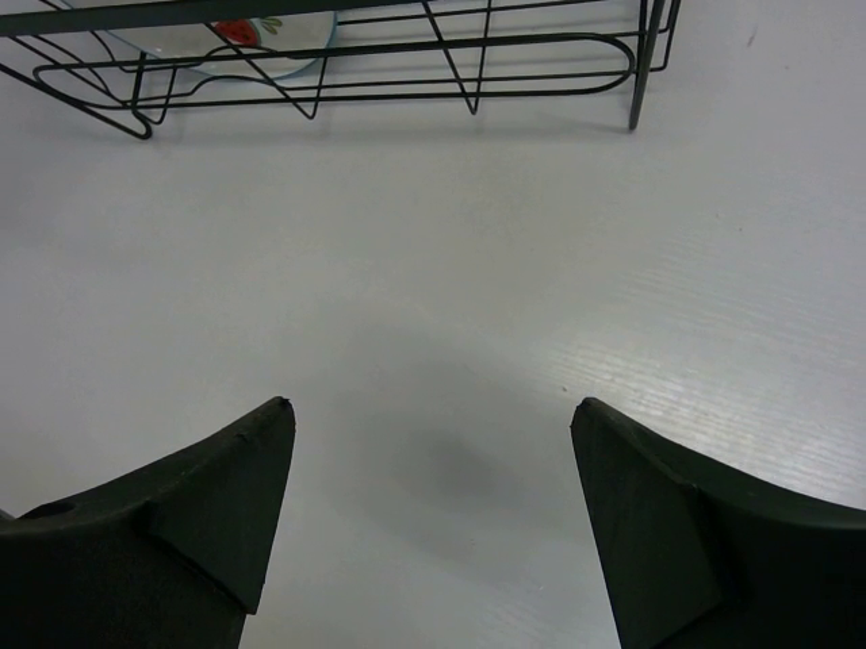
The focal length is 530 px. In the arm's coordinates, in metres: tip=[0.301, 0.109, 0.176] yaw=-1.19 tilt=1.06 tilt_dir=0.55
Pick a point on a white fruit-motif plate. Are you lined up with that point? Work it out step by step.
White fruit-motif plate: at (307, 30)
Spot straight below the gripper: (520, 417)
Gap right in the image ≈ -0.151 m
Gap up in the image ≈ 0.294 m
Image right, in the arm's axes = (cos(yaw), sin(yaw)) = (cos(-1.19), sin(-1.19)) = (0.372, -0.928)
Image up, in the arm's axes = (-sin(yaw), cos(yaw)) = (0.928, 0.372)
Move = gap right × image right + gap up × image up = -0.151 × (0.372, -0.928) + 0.294 × (0.928, 0.372) = (0.217, 0.249) m
Goal = tip + move = (0.301, 0.109) + (0.217, 0.249) = (0.518, 0.358) m
Length of the move = √(0.217² + 0.249²) = 0.330 m
Lined up (within 0.02 m)? 0.330 ≥ 0.02, so no
